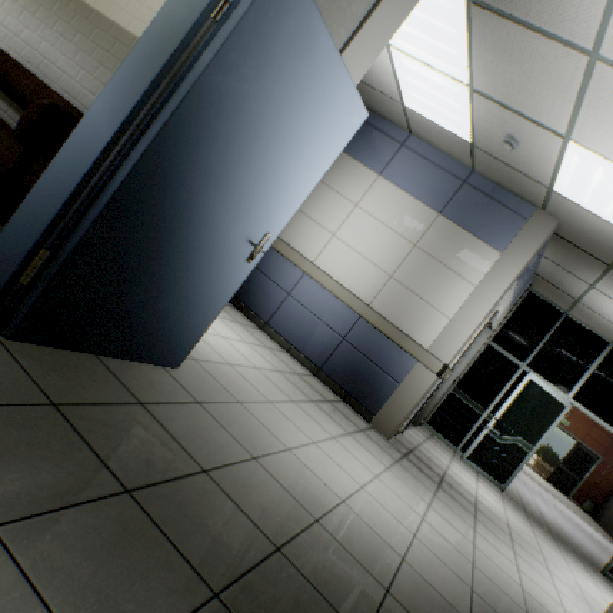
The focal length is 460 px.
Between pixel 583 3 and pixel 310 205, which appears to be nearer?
pixel 583 3

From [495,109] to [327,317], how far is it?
120 inches

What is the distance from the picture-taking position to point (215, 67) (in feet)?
6.66

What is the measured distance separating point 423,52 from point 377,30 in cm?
178

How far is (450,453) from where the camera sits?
25.1ft

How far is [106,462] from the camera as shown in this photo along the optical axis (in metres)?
1.83

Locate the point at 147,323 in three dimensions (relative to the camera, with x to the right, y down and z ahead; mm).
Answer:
(-858, 100, 2624)

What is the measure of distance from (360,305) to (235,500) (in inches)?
154

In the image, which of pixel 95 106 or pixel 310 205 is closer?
pixel 95 106

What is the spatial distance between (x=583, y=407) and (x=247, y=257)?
7.24 metres

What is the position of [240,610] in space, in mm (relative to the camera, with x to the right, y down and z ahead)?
(-218, 1041, 1549)

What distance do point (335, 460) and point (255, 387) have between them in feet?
2.94

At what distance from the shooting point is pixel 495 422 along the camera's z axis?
764cm

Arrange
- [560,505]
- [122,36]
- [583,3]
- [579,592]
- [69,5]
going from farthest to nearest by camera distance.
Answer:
[560,505] > [579,592] > [69,5] > [122,36] > [583,3]

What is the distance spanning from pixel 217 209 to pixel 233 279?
1.77 ft

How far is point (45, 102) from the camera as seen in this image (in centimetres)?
217

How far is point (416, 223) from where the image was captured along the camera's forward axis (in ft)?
19.0

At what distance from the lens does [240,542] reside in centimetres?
188

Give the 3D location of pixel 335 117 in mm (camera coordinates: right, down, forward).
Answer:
(181, -1091, 2700)

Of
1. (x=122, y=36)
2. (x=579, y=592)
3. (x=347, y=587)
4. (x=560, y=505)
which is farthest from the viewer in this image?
(x=560, y=505)

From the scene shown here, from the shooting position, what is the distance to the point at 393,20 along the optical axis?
2.80m

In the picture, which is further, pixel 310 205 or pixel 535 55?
pixel 310 205

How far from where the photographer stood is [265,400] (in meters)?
3.71
